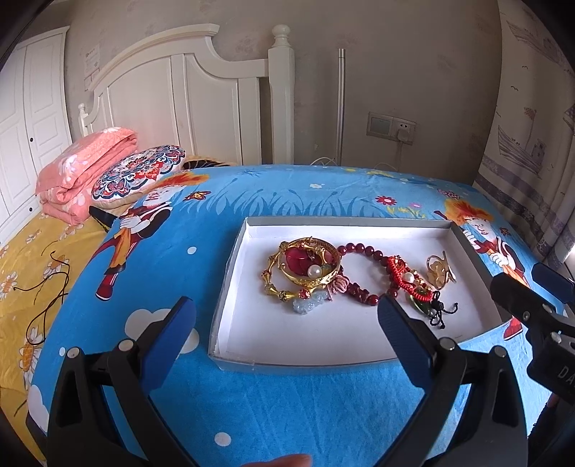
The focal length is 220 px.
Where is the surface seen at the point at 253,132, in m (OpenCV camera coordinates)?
(-0.127, -0.390, 0.764)

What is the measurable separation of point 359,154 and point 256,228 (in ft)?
2.105

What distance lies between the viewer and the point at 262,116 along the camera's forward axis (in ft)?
2.389

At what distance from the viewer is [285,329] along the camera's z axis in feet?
0.598

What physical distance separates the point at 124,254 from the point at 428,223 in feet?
1.412

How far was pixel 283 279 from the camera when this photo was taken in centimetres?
22.4

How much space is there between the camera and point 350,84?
0.608 m

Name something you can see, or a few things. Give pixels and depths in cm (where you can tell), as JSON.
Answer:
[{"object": "folded pink blanket", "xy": [79, 165]}, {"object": "gold ring", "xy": [440, 271]}, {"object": "shallow white box", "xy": [252, 338], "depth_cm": 17.6}, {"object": "yellow sheet", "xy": [22, 273]}, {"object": "patterned round cushion", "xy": [138, 174], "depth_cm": 53.5}, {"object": "dark red bead bracelet", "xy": [363, 291]}]

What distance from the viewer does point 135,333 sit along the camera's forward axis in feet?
0.554

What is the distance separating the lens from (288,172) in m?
0.428

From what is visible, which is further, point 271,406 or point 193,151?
point 193,151

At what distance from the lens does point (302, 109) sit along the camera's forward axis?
708mm

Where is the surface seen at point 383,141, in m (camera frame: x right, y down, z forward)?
(0.350, -0.343, 0.693)

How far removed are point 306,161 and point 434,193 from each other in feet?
1.757

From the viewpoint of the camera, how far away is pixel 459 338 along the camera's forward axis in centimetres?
15.5

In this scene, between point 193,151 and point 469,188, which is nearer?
point 469,188

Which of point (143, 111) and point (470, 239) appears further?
point (143, 111)

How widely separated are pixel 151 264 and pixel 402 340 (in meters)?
0.279
